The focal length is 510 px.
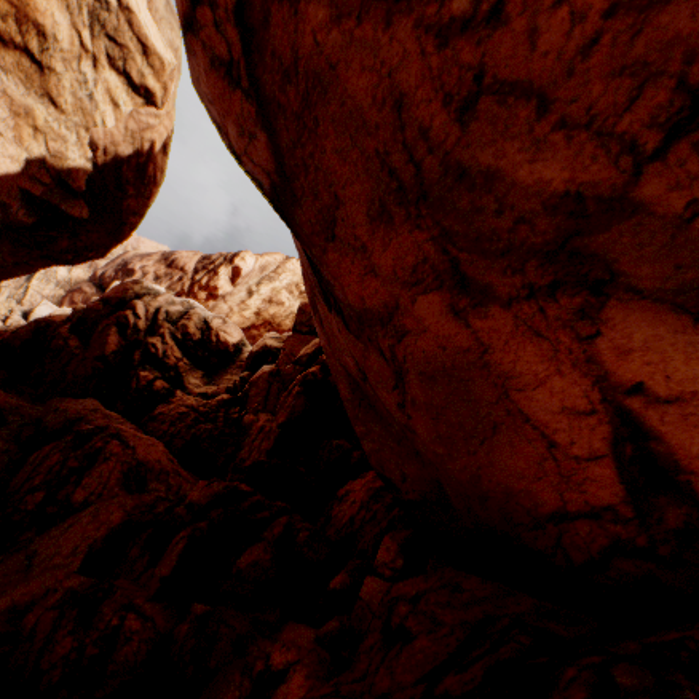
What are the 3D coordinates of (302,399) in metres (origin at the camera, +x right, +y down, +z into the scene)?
(-2.47, 2.60, 26.12)

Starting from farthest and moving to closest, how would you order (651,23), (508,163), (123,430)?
(123,430) → (508,163) → (651,23)

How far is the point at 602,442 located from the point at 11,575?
20415 millimetres

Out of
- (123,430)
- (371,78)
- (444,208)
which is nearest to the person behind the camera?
(371,78)

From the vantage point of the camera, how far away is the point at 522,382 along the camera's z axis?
23.2 ft

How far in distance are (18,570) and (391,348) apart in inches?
705

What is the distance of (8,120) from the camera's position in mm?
18223

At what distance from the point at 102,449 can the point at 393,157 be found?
20757 millimetres

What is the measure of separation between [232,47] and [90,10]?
17.1m

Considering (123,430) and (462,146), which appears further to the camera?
(123,430)

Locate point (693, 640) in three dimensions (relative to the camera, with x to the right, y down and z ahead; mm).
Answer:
(3268, 2780, 4881)

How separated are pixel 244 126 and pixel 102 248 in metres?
21.0

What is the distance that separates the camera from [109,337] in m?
32.5

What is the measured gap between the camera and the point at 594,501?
7.28 meters

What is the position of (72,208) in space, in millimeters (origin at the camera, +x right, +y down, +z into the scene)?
(-12114, -6144, 22119)

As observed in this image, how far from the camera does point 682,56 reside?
13.5 ft

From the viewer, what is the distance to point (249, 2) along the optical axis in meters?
5.90

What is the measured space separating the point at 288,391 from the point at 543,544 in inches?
789

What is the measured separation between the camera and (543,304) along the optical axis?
631 centimetres

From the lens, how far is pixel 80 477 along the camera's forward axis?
69.6 ft

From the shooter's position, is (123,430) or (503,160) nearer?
(503,160)

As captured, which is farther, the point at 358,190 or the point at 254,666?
the point at 254,666

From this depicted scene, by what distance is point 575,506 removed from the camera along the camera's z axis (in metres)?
7.55
